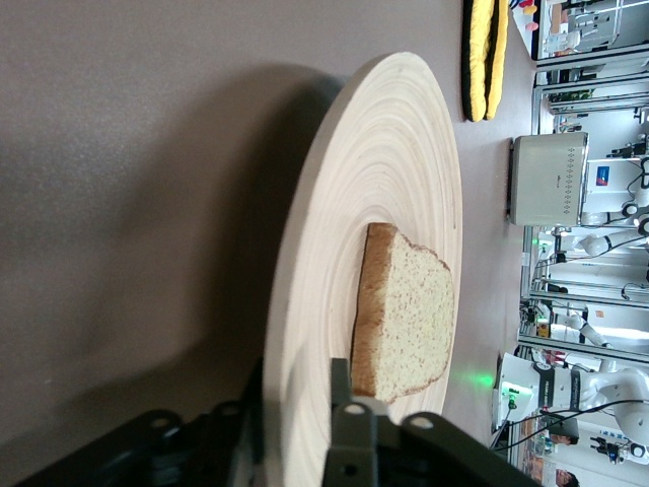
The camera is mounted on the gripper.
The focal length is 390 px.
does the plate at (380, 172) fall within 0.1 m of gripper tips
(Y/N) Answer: N
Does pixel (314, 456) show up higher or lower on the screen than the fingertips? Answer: lower
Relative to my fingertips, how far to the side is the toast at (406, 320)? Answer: right: 6.5 cm
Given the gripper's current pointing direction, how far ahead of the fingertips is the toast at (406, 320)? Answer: 11.1 cm
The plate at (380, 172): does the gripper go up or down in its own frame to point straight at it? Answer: up
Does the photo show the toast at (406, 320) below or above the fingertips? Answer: above
